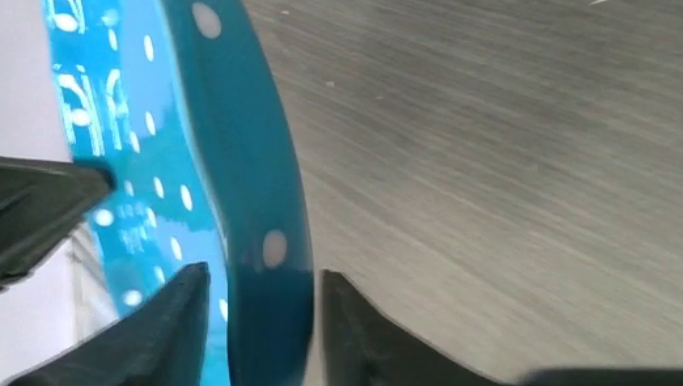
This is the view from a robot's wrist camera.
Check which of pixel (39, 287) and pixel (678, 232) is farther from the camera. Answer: pixel (39, 287)
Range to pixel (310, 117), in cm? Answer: 35.7 cm
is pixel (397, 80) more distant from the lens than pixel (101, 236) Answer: yes
